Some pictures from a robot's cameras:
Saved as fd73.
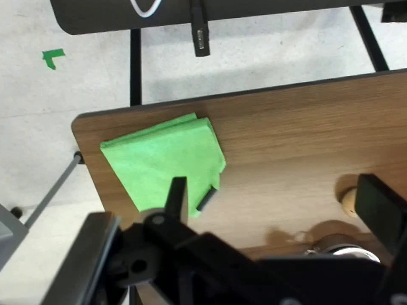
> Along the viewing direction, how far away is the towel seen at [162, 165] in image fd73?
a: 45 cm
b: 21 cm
a
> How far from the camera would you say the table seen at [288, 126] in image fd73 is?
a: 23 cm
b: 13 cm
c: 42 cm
c
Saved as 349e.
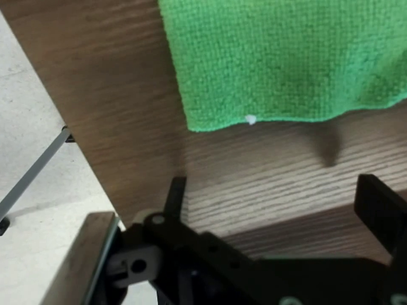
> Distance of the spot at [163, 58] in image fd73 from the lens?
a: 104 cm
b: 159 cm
a
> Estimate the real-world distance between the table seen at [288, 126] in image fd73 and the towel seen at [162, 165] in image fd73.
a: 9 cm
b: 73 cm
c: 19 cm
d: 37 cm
c
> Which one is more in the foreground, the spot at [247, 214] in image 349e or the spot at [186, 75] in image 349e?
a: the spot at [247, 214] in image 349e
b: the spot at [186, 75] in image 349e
b
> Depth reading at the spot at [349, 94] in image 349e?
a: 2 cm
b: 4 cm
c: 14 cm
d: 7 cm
c
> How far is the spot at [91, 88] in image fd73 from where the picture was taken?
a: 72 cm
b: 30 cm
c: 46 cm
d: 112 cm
d
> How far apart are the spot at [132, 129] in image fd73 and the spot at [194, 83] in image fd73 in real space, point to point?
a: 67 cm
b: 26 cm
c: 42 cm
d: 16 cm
a
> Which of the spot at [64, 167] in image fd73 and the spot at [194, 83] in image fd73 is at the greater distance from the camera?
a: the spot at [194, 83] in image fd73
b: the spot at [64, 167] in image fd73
b
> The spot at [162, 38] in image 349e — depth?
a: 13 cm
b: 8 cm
a
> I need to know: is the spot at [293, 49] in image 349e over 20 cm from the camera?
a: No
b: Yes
a
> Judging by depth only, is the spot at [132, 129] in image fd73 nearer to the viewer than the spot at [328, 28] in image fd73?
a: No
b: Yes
b
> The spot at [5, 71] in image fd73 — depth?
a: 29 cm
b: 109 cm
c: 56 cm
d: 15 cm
b
